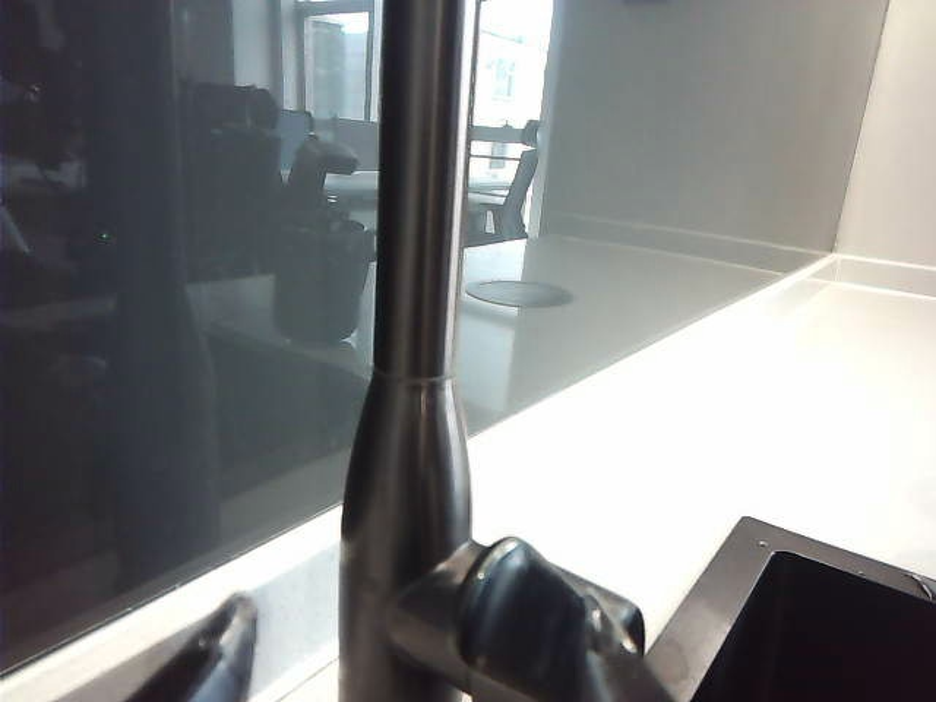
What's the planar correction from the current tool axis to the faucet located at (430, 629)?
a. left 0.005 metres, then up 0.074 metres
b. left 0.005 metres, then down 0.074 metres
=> b. left 0.005 metres, then down 0.074 metres
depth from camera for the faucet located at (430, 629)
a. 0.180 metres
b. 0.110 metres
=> a. 0.180 metres
